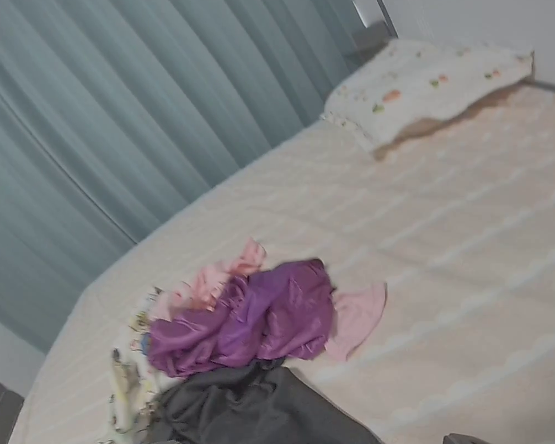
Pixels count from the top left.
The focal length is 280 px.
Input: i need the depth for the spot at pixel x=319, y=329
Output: 0.293 meters
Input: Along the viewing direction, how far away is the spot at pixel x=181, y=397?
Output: 0.274 meters
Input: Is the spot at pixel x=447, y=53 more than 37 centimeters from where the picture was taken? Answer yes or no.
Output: yes
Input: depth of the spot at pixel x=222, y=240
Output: 0.725 meters
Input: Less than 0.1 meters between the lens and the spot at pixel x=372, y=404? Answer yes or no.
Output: no
